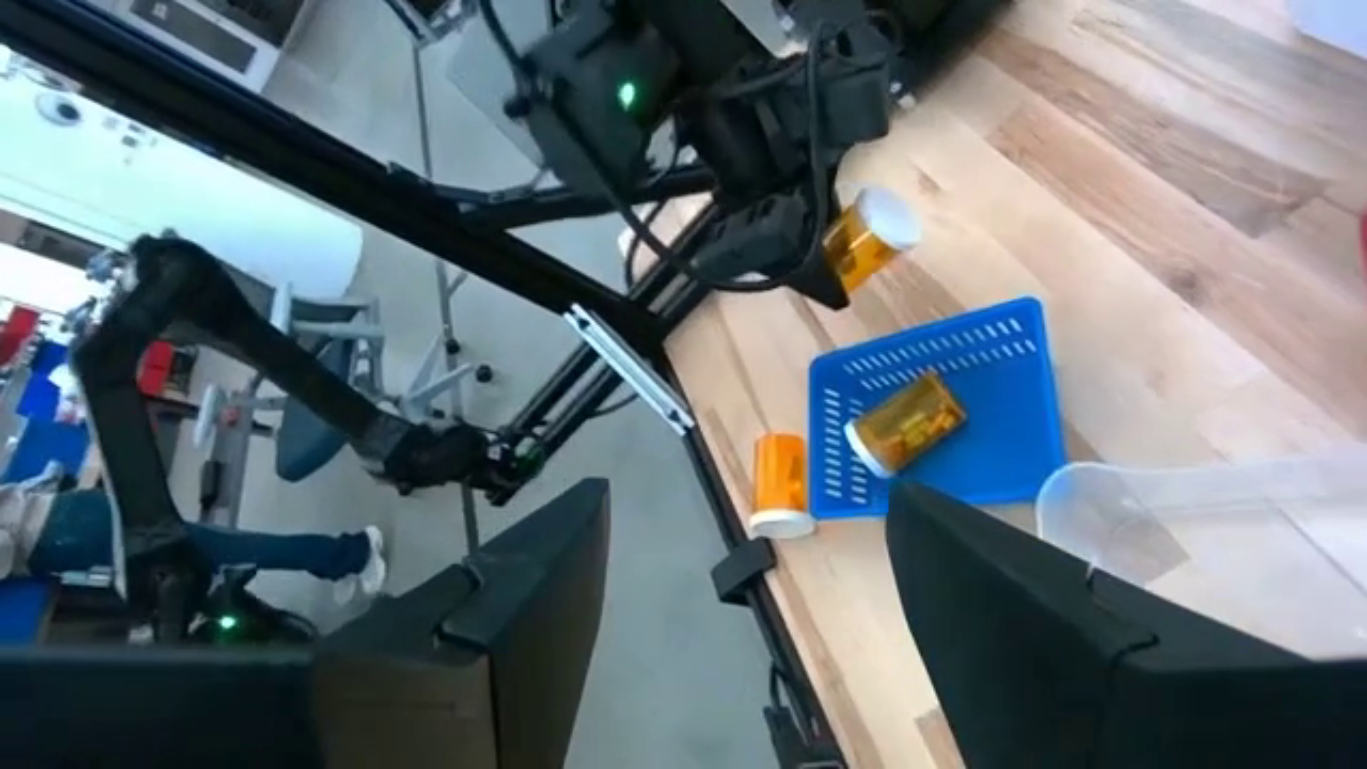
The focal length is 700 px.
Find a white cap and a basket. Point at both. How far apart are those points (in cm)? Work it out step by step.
White cap: at (780, 524), depth ≈ 48.2 cm
Basket: at (985, 349), depth ≈ 42.9 cm
Gap across the image ≈ 16.9 cm
Depth gap = 48.2 − 42.9 = 5.3 cm
Straight-line distance = √(gap across the image² + depth gap²) = √(16.9² + 5.3²) = 17.7 cm
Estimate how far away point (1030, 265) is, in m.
0.451
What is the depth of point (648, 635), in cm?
166.2
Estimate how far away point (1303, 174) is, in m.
0.362
